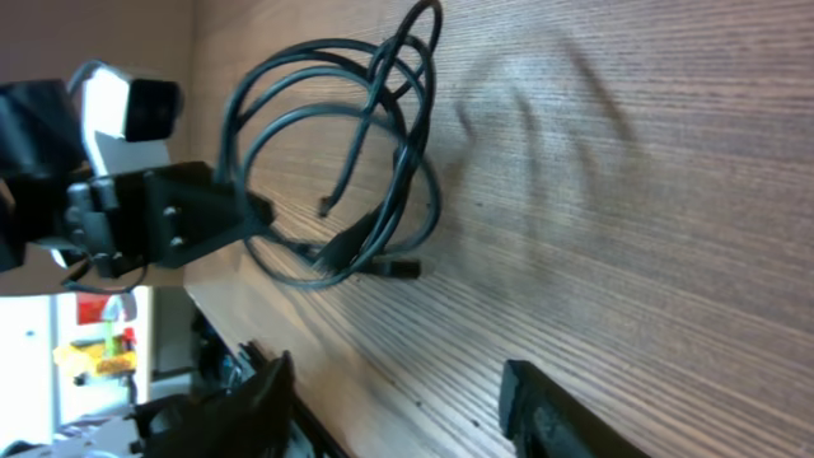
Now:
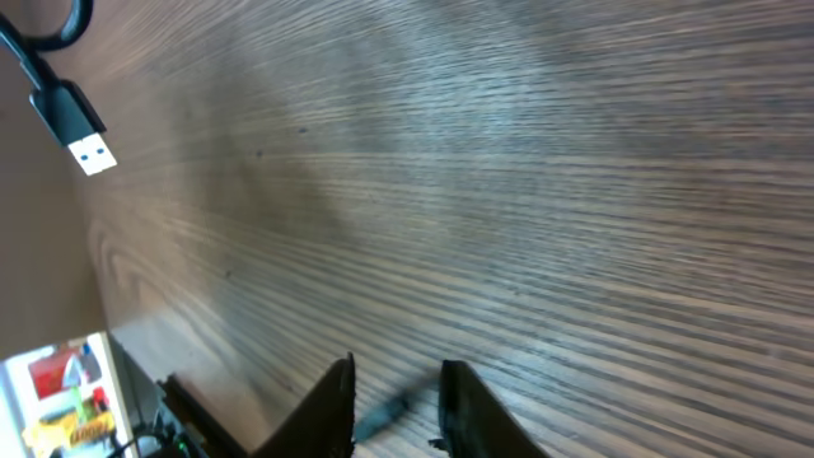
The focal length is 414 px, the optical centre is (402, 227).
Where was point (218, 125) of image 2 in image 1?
[391, 171]
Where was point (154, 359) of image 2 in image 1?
[234, 323]
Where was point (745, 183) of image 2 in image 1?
[807, 347]
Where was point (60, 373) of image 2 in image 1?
[101, 306]
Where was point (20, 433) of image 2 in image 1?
[52, 350]
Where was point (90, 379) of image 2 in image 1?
[127, 318]
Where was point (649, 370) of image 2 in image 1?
[716, 438]
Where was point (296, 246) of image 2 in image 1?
[442, 281]
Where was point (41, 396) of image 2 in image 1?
[80, 321]
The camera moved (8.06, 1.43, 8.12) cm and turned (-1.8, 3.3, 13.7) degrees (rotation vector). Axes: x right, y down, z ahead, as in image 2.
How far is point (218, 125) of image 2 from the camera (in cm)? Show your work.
Match in image 1: (391, 171)
Lens distortion: small
Without the rotation = (391, 171) rotated by (1.8, -3.3, -13.7) degrees = (353, 165)
Disparity in x = 353 - 218 = 135 px
Pixels from centre = 353 - 402 = -49 px
Depth = (focal length * move right - pixels from centre * move ahead) / disparity = (414 * 8.06 - (-49) * 8.12) / 135 = (3336.84 - (-397.88)) / 135 = 3734.72 / 135 = 27.7 cm
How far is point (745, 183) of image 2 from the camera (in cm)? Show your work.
Match in image 1: (807, 347)
Lens distortion: small
Without the rotation = (807, 347) rotated by (1.8, -3.3, -13.7) degrees = (775, 237)
Disparity in y = 237 - 183 = 54 px
Pixels from centre = 237 - 227 = 10 px
Depth = (focal length * move down - pixels from centre * move ahead) / disparity = (414 * 1.43 - 10 * 8.12) / 54 = (592.02 - 81.2) / 54 = 510.82 / 54 = 9.5 cm
